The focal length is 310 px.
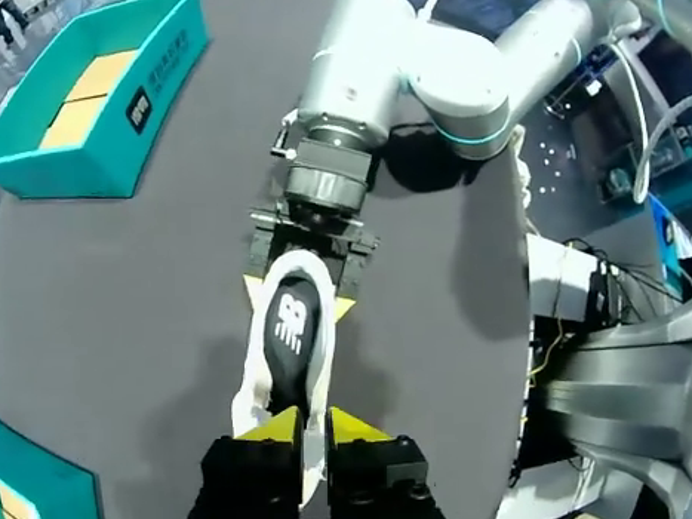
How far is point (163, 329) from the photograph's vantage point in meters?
0.33

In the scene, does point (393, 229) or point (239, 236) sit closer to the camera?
point (239, 236)

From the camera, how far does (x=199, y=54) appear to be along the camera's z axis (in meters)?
0.45

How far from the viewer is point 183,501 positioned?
27.3cm

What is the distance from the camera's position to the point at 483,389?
0.38m

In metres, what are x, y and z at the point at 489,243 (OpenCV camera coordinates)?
(0.215, -0.028, 0.437)

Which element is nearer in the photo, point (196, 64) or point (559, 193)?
point (196, 64)

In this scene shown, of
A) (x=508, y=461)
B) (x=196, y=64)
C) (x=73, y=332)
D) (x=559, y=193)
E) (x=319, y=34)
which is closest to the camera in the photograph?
(x=73, y=332)

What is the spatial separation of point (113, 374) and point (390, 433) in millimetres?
368

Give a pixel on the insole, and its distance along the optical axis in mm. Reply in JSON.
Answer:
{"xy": [292, 312], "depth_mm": 323}

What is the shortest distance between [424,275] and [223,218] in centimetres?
27.3

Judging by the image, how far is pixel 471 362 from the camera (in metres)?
0.39

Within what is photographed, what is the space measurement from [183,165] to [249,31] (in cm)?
34.6

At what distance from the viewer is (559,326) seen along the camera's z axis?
2.267ft

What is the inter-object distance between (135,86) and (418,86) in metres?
0.35

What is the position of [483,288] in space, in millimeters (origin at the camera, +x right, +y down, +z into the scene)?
(197, 37, 416)

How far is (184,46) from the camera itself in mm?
384

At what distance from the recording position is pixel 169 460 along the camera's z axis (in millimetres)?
288
